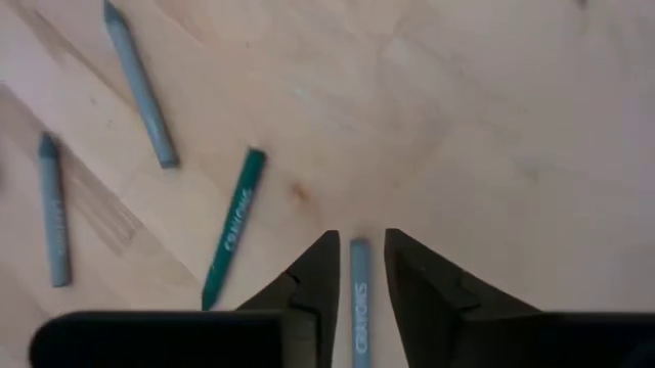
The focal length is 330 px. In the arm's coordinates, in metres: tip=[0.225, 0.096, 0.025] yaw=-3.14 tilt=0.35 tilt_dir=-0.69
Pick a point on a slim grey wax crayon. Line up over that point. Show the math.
Slim grey wax crayon: pixel (359, 296)
Going straight down, the gripper lands at: (376, 216)
Gap right in the picture ≈ -0.006 m
Gap up in the picture ≈ -0.037 m
Picture right, in the arm's axes = (cos(yaw), sin(yaw)) = (cos(-3.14), sin(-3.14)) = (-1.000, -0.002)
Picture up, in the arm's axes = (-sin(yaw), cos(yaw)) = (0.002, -1.000)
Move = gap right · picture right + gap up · picture up = -0.006 · (-1.000, -0.002) + (-0.037) · (0.002, -1.000) = (0.006, 0.037) m
Goal = tip + move = (0.225, 0.096) + (0.006, 0.037) = (0.231, 0.133) m
Length of the move = √(0.006² + 0.037²) = 0.037 m
Lined up already (within 0.02 m)? 0.037 ≥ 0.02, so no
